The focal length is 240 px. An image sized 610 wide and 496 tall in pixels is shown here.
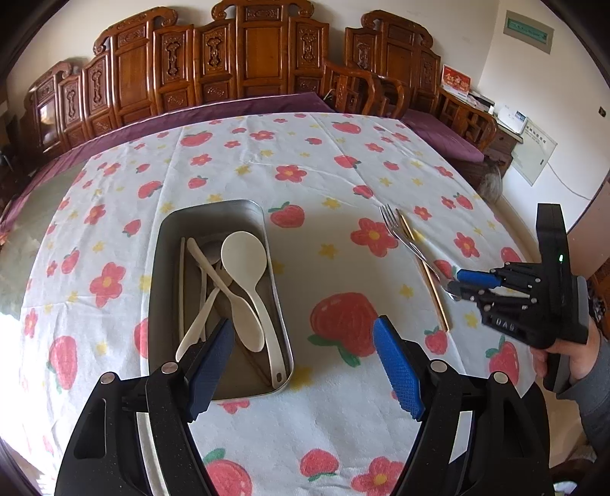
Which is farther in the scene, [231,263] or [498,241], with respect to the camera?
[498,241]

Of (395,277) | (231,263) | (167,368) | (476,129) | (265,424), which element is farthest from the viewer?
(476,129)

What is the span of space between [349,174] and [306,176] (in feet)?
0.265

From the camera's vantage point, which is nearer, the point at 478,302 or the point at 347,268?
the point at 478,302

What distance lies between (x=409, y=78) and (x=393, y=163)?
3.880ft

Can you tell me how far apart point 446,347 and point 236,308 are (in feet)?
0.812

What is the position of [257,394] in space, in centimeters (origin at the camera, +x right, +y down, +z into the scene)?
(-4.4, 12.8, 19.4)

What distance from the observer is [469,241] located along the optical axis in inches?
13.47

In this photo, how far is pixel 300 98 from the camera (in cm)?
96.1

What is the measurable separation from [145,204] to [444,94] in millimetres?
1698

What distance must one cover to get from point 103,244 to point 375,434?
445 mm

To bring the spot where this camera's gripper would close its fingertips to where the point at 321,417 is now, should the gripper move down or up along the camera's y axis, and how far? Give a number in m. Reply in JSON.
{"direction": "down", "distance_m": 0.114}

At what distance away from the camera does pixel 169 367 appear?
72mm

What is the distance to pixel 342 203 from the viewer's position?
356mm

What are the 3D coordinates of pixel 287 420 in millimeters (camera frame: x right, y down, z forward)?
(-16, 149, 181)

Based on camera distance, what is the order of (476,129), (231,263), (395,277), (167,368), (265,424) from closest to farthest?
(167,368), (265,424), (231,263), (395,277), (476,129)

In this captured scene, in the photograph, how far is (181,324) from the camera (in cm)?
21.9

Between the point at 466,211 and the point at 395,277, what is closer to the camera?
the point at 395,277

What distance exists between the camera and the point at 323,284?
10.64 inches

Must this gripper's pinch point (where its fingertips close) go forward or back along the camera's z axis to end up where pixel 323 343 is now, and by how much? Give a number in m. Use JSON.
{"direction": "forward", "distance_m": 0.099}

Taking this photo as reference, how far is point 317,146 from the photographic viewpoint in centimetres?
45.9

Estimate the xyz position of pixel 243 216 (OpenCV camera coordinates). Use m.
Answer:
(-0.074, -0.053, 0.275)

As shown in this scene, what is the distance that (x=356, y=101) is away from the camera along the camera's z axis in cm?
75.9

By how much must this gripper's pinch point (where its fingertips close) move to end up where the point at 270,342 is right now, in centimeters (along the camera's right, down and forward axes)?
(-3.1, 4.1, 7.5)

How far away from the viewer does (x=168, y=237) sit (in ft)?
0.799

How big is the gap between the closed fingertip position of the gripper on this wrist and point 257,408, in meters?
0.126

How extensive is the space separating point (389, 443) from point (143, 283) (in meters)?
0.334
